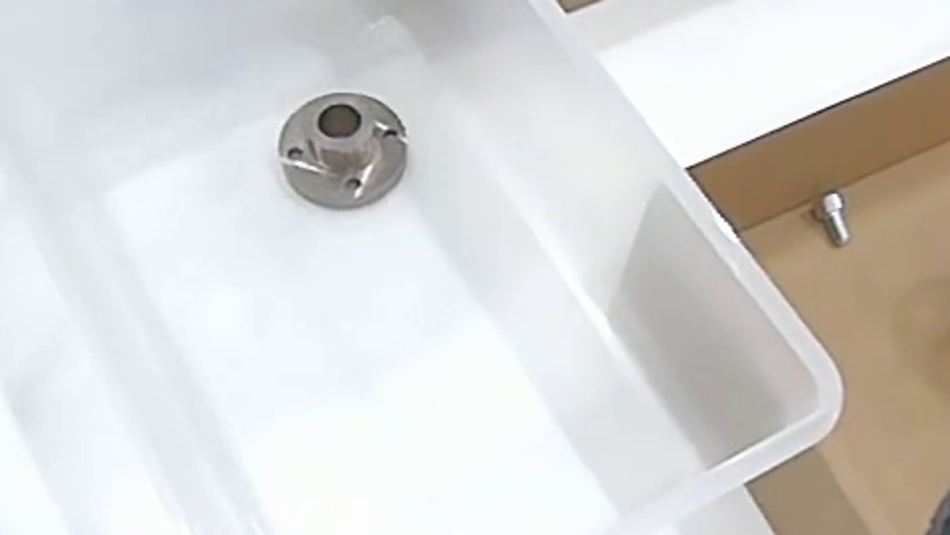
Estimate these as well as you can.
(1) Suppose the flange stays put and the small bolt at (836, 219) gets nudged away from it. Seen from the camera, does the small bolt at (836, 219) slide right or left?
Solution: Right
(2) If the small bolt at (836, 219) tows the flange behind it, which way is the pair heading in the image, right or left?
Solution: Right
